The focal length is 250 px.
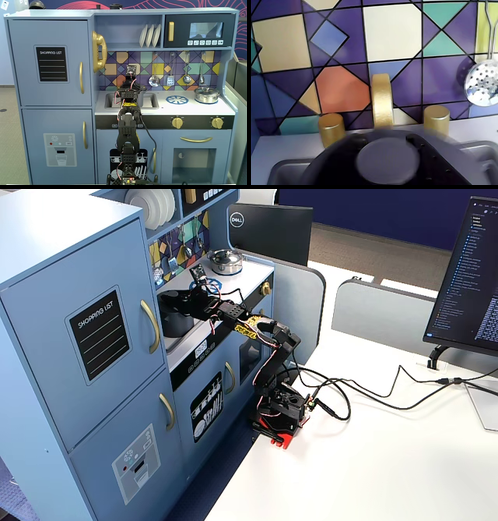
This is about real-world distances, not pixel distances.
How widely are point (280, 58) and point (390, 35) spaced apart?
11.4 centimetres

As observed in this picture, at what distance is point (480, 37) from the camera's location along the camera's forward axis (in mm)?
254

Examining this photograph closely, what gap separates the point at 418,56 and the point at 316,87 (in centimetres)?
11.2

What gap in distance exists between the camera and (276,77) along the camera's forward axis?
0.855 ft

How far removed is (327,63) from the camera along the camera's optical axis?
0.255 metres

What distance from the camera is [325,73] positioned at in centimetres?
26.0

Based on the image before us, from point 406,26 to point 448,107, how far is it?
0.112 meters

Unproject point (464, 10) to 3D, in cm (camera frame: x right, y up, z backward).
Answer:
(7.9, 7.9, -24.1)

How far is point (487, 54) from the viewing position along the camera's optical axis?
0.265 meters

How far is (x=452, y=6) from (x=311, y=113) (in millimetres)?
189

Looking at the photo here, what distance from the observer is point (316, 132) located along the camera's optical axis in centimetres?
29.6

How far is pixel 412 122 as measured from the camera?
298 mm

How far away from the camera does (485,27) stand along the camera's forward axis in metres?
0.250

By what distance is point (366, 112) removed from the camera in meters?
0.286

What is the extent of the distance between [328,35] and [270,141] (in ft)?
0.485

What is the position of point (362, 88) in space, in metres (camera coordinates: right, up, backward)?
(-0.023, 0.002, -0.271)

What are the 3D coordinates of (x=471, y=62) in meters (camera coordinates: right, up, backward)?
(0.095, 0.031, -0.267)

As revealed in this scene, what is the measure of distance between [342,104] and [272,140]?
98 mm
